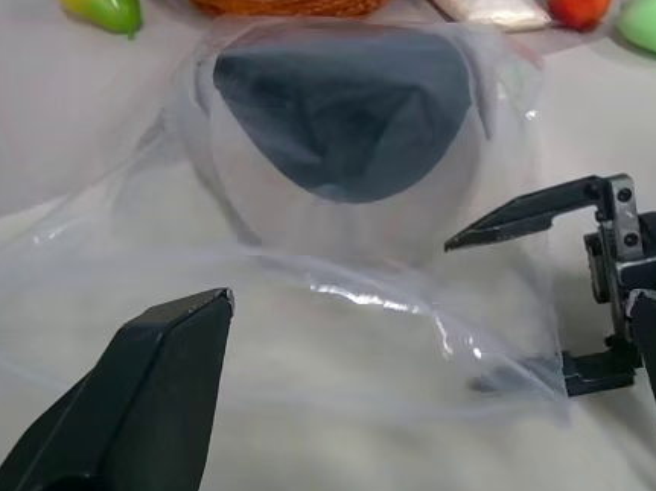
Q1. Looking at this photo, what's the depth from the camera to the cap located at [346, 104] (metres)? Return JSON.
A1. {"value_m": 0.345}

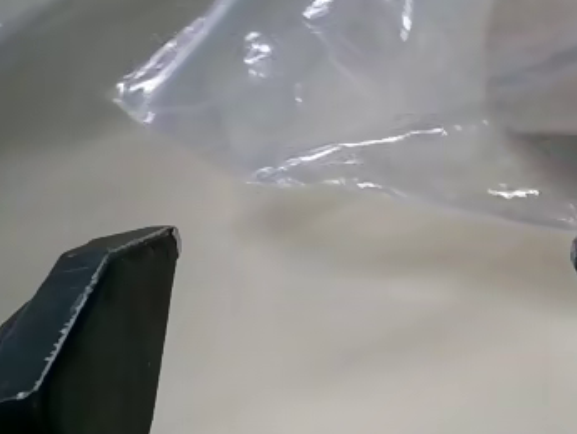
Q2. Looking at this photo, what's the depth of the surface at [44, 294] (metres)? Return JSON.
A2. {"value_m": 0.070}

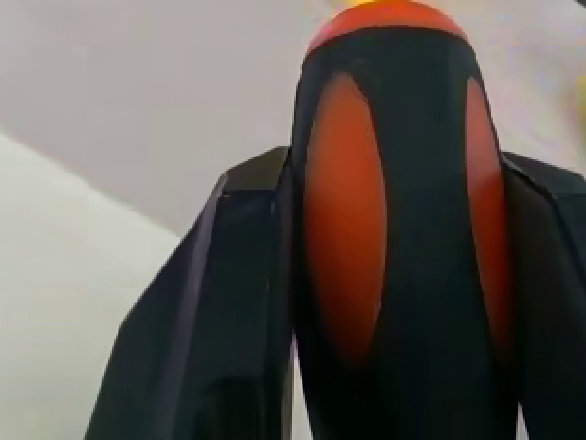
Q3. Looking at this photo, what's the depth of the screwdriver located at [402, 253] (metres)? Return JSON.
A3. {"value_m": 0.078}

